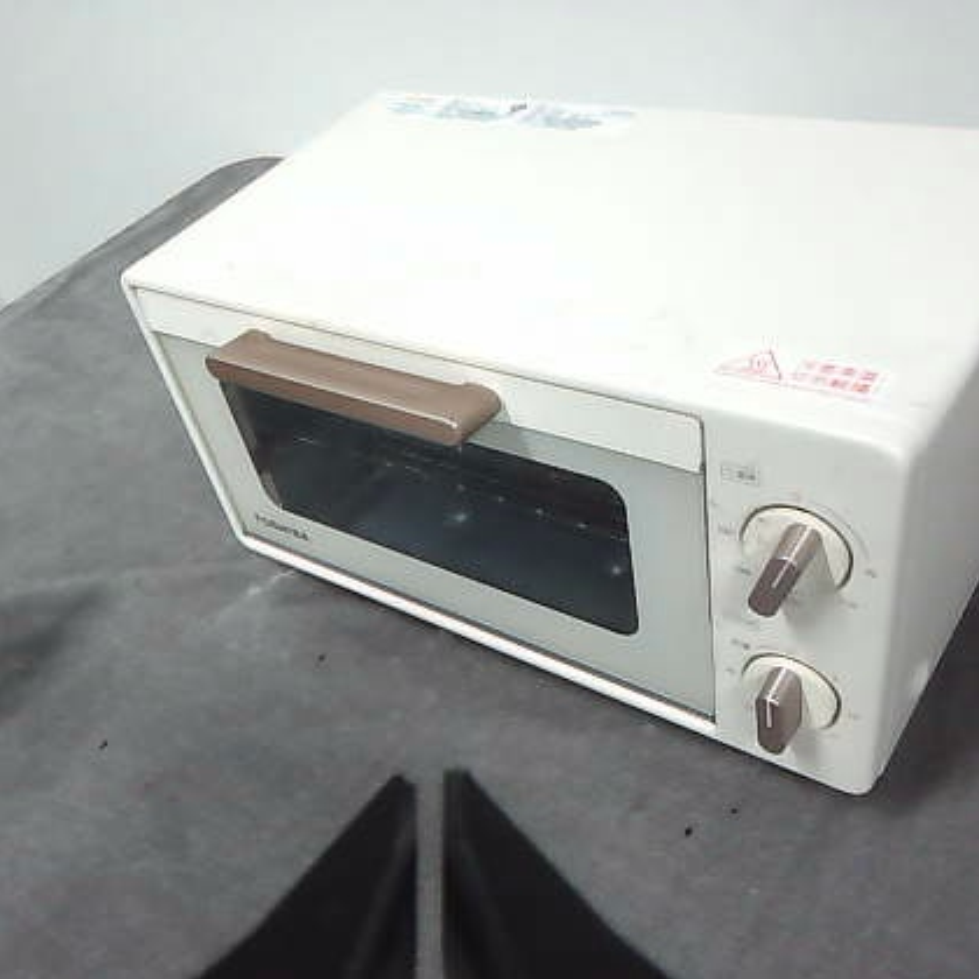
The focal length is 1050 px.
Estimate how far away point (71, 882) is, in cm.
49.4
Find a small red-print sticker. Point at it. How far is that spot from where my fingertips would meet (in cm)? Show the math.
Where the fingertips would meet: at (432, 808), depth ≈ 12.3 cm
Small red-print sticker: at (833, 378), depth ≈ 33.0 cm
Forward = object depth - fingertip depth = 33.0 - 12.3 = 20.7 cm
Right of the fingertips ≈ 12.7 cm
Down from the fingertips ≈ -8.5 cm
Straight-line distance = √(forward² + right² + down²) = √(20.7² + 12.7² + (-8.5)²) = 25.7 cm
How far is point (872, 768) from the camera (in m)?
0.41
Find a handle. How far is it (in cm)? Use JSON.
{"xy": [439, 413], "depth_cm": 38.1}
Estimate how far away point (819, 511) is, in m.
0.33
